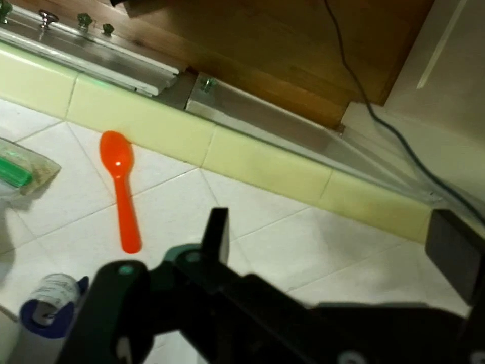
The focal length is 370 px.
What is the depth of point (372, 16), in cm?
131.5
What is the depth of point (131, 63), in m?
0.69
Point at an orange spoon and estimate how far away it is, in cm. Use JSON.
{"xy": [116, 157], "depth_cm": 41.5}
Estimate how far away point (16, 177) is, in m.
0.39
